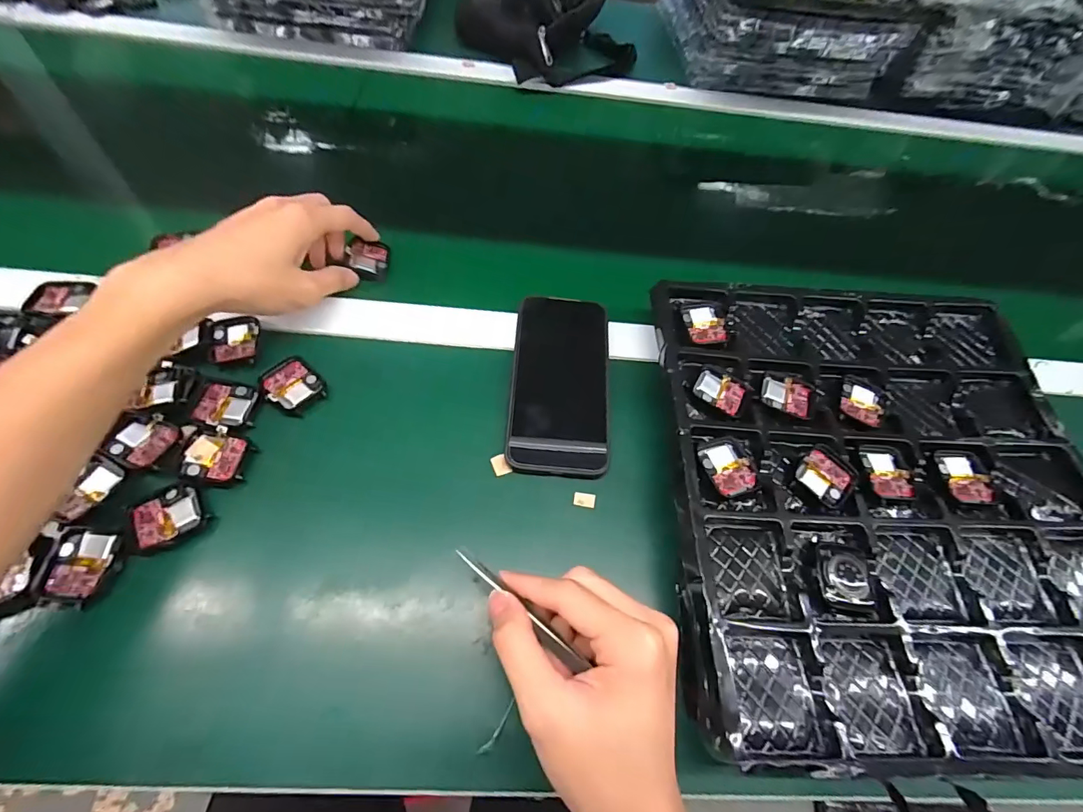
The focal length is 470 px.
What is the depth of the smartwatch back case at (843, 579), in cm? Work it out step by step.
Opposite edges: (843, 545), (843, 613)
Actual size parallel to the image plane ≈ 4.3 cm
Size in the image = 613 - 545 = 68 px
Distance from the camera = focal length · actual size / size in the image = 470 · 4.3 / 68 = 29.7 cm
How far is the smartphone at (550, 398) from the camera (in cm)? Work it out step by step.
Opposite edges: (571, 299), (555, 475)
Actual size parallel to the image plane ≈ 14.3 cm
Size in the image = √((571 - 555)² + (475 - 299)²) = 177 px
Distance from the camera = focal length · actual size / size in the image = 470 · 14.3 / 177 = 38.0 cm
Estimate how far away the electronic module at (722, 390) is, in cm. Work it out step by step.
Opposite edges: (696, 378), (742, 403)
Actual size parallel to the image plane ≈ 4.0 cm
Size in the image = √((742 - 696)² + (403 - 378)²) = 52 px
Distance from the camera = focal length · actual size / size in the image = 470 · 4.0 / 52 = 36.2 cm
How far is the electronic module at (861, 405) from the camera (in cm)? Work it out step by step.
Opposite edges: (861, 378), (861, 425)
Actual size parallel to the image plane ≈ 3.8 cm
Size in the image = 425 - 378 = 47 px
Distance from the camera = focal length · actual size / size in the image = 470 · 3.8 / 47 = 38.0 cm
